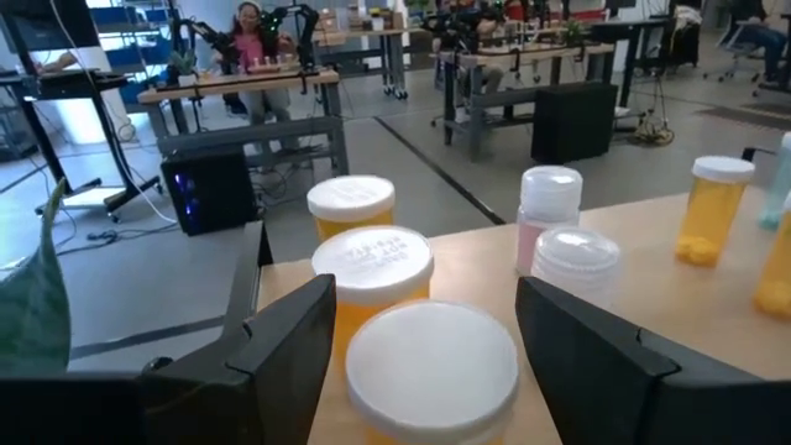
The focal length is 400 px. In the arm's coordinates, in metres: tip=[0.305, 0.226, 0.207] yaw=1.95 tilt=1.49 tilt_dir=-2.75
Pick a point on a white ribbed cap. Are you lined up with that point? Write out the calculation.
White ribbed cap: pixel (721, 168)
Going straight down, the gripper lands: below the image
Offset right in the image: about 0.185 m
Offset up in the image: about 0.144 m
Image right, in the arm's axes = (cos(yaw), sin(yaw)) = (cos(1.95), sin(1.95)) = (-0.370, 0.929)
Image up, in the arm's axes = (-sin(yaw), cos(yaw)) = (-0.929, -0.370)
Move = offset right * image right + offset up * image up = 0.185 * (-0.370, 0.929) + 0.144 * (-0.929, -0.370) = (-0.202, 0.119) m
Goal = tip + move = (0.305, 0.226) + (-0.202, 0.119) = (0.103, 0.345) m
Distance to move = sqrt((-0.202)^2 + 0.119^2) = 0.234 m
Lined up (within 0.02 m)? 0.234 >= 0.02, so no
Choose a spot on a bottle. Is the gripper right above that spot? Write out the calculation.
Bottle: pixel (550, 197)
Going straight down, the gripper lands: below the image
Offset right in the image: about 0.074 m
Offset up in the image: about 0.120 m
Image right, in the arm's axes = (cos(yaw), sin(yaw)) = (cos(1.95), sin(1.95)) = (-0.370, 0.929)
Image up, in the arm's axes = (-sin(yaw), cos(yaw)) = (-0.929, -0.370)
Move = offset right * image right + offset up * image up = 0.074 * (-0.370, 0.929) + 0.120 * (-0.929, -0.370) = (-0.139, 0.024) m
Goal = tip + move = (0.305, 0.226) + (-0.139, 0.024) = (0.166, 0.250) m
Distance to move = sqrt((-0.139)^2 + 0.024^2) = 0.141 m
Lined up (within 0.02 m)? 0.141 >= 0.02, so no
